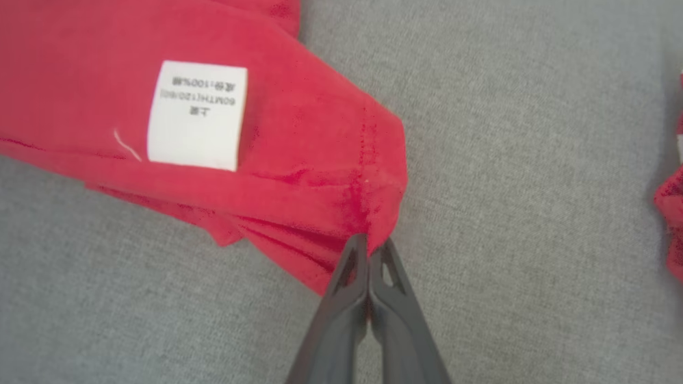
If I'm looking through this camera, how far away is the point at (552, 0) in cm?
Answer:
19.6 cm.
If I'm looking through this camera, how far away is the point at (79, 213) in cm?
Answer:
15.1 cm.
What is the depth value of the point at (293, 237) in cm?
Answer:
13.6 cm.
